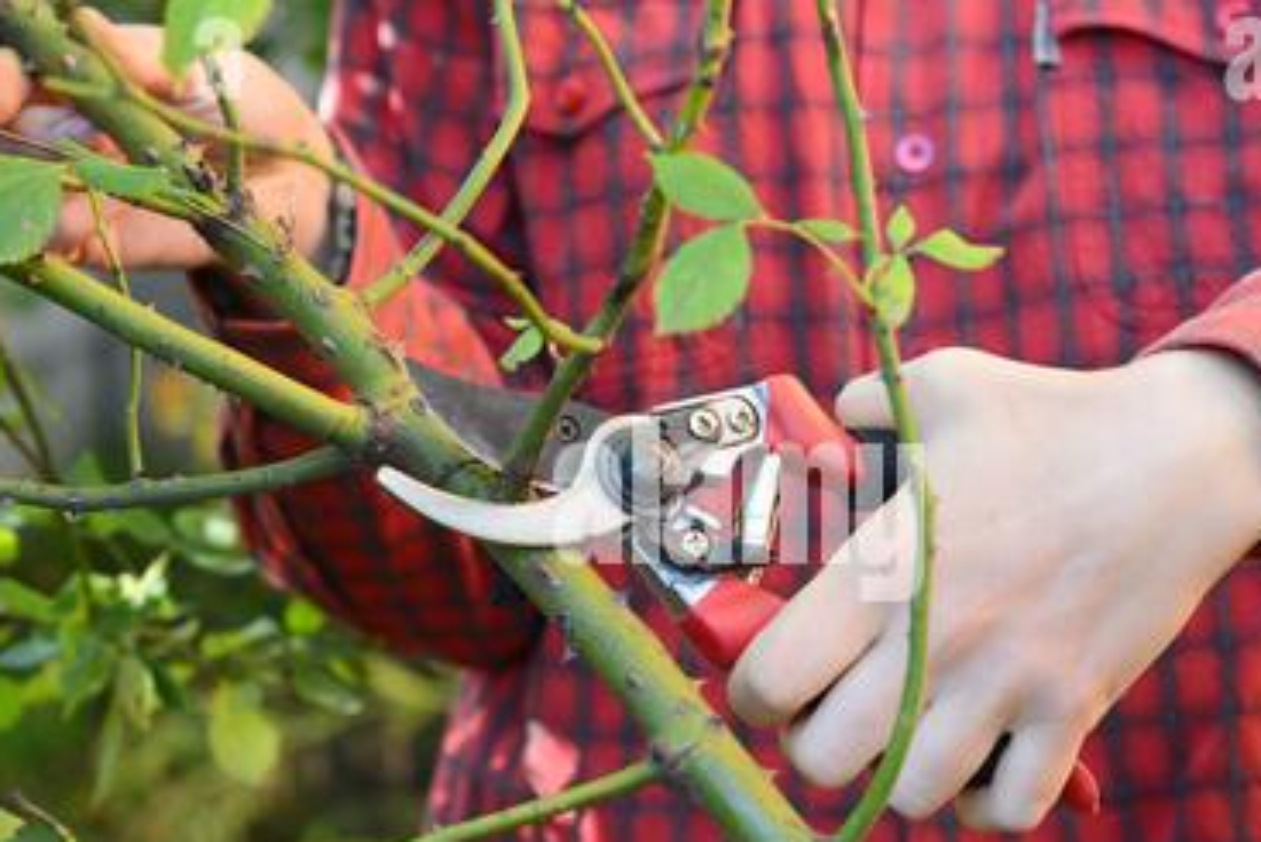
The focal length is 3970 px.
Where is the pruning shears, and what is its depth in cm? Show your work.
Pixel: (675, 493)
Endpoints: (427, 403), (1094, 781)
Size in pixels = sqrt((1094 - 427)^2 + (781 - 403)^2) = 767 px
Actual size: about 20.3 cm
Depth = focal length * actual size / size in pixels = 3970 * 20.3 / 767 = 105.1 cm
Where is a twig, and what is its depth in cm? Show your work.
Pixel: (348, 180)
Endpoints: (53, 77), (596, 345)
Size in pixels = sqrt((596 - 53)^2 + (345 - 77)^2) = 606 px
Actual size: about 13.9 cm
Depth = focal length * actual size / size in pixels = 3970 * 13.9 / 606 = 91.1 cm
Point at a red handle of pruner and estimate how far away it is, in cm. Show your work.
Pixel: (764, 606)
Endpoints: (767, 379), (1084, 812)
Size in pixels = sqrt((1084 - 767)^2 + (812 - 379)^2) = 537 px
Actual size: about 14.2 cm
Depth = focal length * actual size / size in pixels = 3970 * 14.2 / 537 = 105.0 cm
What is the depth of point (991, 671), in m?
1.024
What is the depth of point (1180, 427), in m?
1.025
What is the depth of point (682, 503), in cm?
105.2
